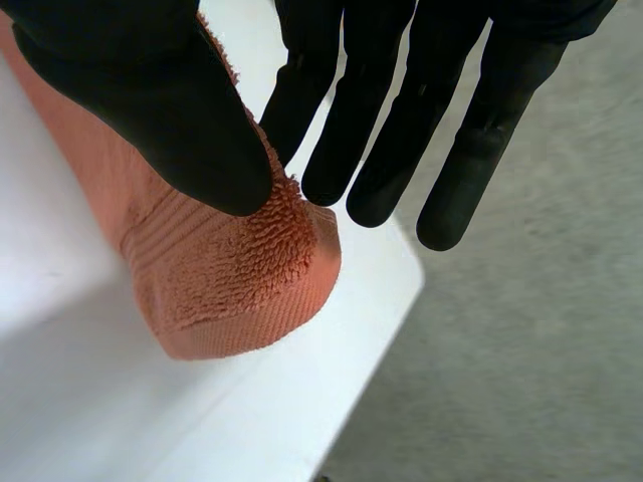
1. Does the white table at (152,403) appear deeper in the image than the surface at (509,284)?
no
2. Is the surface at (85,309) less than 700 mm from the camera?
yes
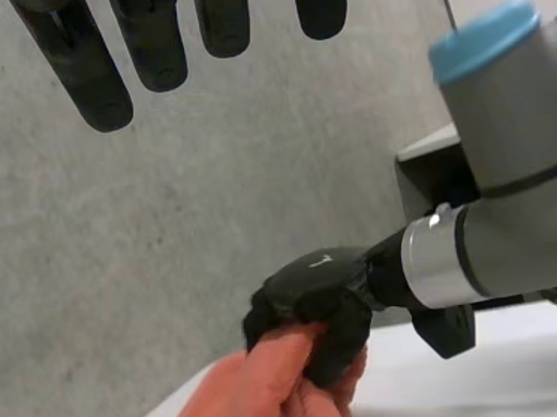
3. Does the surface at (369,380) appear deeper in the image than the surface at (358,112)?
no
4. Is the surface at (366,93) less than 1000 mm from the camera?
no
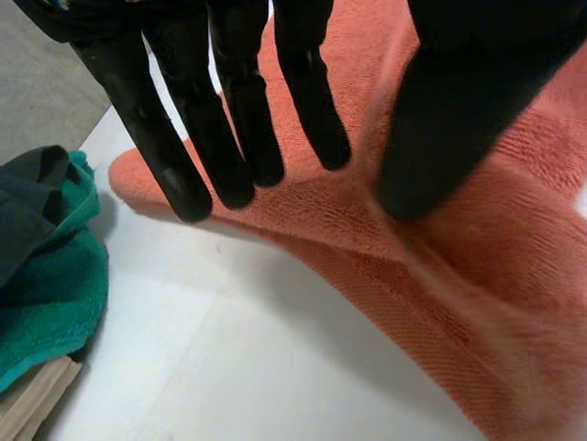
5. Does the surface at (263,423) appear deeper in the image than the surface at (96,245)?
no
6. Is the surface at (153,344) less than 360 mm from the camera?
yes
